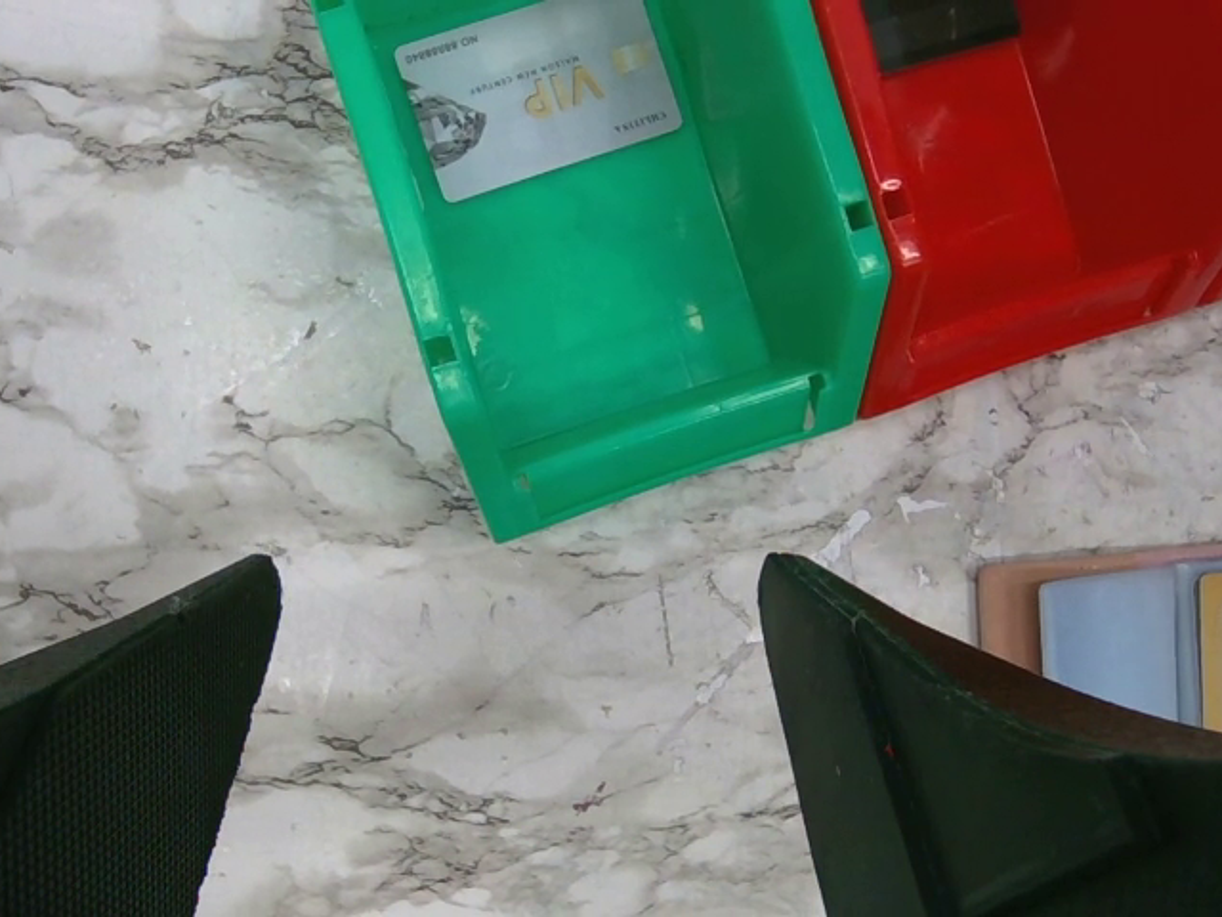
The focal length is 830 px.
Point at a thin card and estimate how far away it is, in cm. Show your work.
Pixel: (537, 86)
Opposite edges: (420, 127), (658, 50)
Span in pixels = sqrt((658 - 420)^2 + (127 - 50)^2) = 250 px
Actual span: about 8.6 cm
Depth = focal length * actual span / span in pixels = 830 * 8.6 / 250 = 28.6 cm
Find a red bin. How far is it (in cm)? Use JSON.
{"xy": [1077, 148], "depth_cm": 28.1}
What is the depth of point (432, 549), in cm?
28.4
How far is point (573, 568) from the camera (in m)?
0.288
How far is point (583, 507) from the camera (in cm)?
25.4
